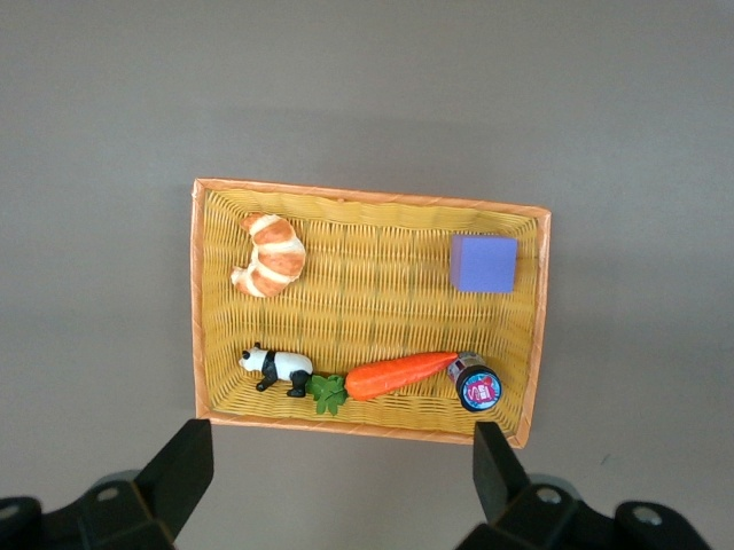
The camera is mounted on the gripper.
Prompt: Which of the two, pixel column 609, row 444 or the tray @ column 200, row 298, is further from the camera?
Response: pixel column 609, row 444

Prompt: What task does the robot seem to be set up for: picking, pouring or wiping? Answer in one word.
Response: Picking

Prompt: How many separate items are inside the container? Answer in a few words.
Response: Five items

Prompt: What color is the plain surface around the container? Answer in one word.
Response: Gray

